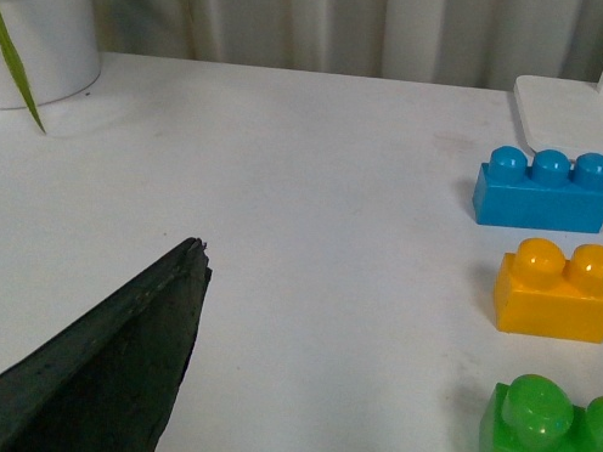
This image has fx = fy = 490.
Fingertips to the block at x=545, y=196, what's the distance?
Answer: 28.5 cm
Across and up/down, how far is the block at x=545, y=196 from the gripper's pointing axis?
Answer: right 12.9 cm and down 13.0 cm
